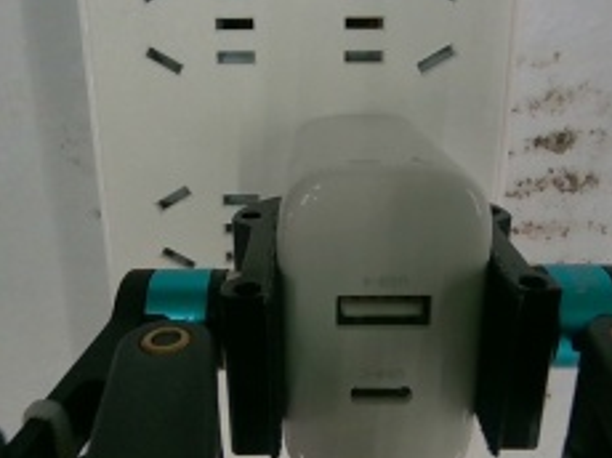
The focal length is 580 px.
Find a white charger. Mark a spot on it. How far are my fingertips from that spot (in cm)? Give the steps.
Where the fingertips would meet: pixel (350, 254), depth ≈ 11.2 cm
White charger: pixel (387, 230), depth ≈ 8.2 cm
Forward = object depth − fingertip depth = 8.2 − 11.2 = -3.0 cm
Right of the fingertips ≈ 0.3 cm
Down from the fingertips ≈ -0.6 cm
Straight-line distance = √(forward² + right² + down²) = √((-3.0)² + 0.3² + (-0.6)²) = 3.1 cm
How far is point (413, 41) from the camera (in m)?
0.11
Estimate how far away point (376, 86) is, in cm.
11.5
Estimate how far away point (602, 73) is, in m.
0.14
